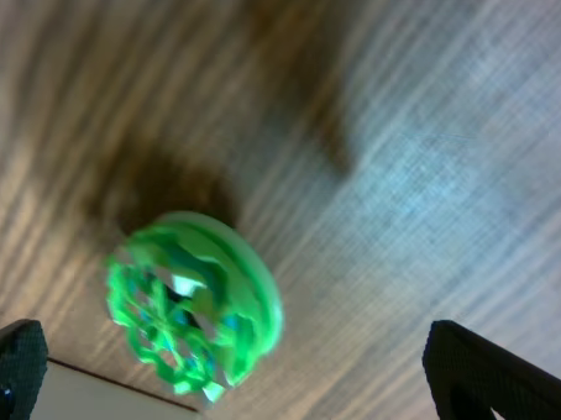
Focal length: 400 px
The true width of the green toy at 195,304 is 4.7cm.
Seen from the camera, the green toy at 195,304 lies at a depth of 9.8cm.
